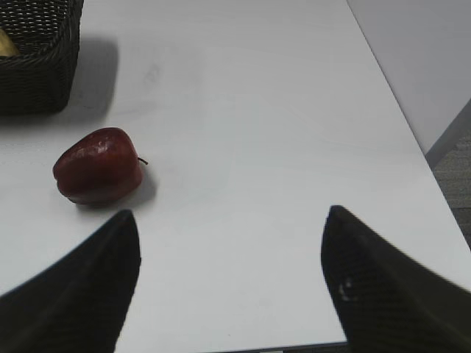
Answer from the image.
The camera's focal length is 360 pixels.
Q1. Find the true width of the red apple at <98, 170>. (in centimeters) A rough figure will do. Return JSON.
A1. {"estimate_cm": 8}

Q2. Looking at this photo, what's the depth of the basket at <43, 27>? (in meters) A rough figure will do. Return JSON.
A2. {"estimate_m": 0.49}

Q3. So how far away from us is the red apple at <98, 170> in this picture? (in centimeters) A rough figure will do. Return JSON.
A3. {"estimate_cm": 33}

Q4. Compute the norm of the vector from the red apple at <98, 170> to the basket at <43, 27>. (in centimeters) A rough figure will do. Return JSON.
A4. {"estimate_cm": 29}

